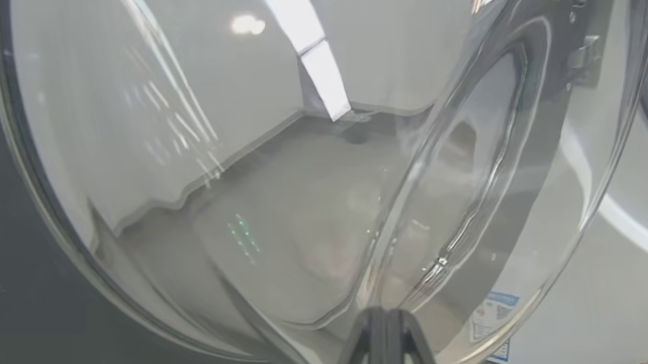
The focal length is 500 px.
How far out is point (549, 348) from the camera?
51.1 centimetres

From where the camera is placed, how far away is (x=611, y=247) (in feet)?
1.36

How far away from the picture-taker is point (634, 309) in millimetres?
432

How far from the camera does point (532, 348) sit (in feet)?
1.73
